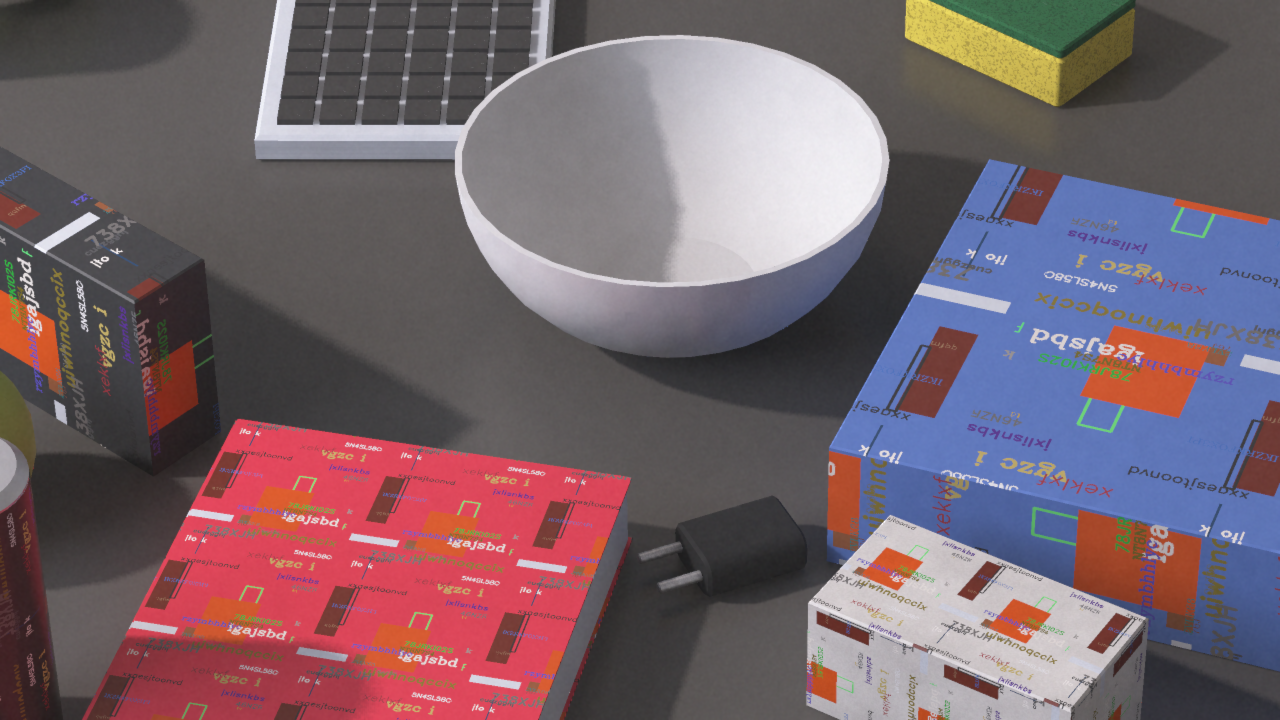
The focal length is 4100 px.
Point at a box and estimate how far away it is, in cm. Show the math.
Position in the image: (965, 639)
Edge pixels: (808, 617), (1145, 617)
Size in pixels = 1145 - 808 = 337 px
Real size ≈ 12.5 cm
Depth = focal length * real size / size in pixels = 4100 * 12.5 / 337 = 152.1 cm
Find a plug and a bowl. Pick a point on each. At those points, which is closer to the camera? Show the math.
Plug: at (734, 547), depth ≈ 160.1 cm
Bowl: at (671, 190), depth ≈ 179.7 cm
Depths: 160.1 < 179.7
Answer: plug
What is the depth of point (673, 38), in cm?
178.5
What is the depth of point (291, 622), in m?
1.550
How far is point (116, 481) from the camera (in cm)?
166.6
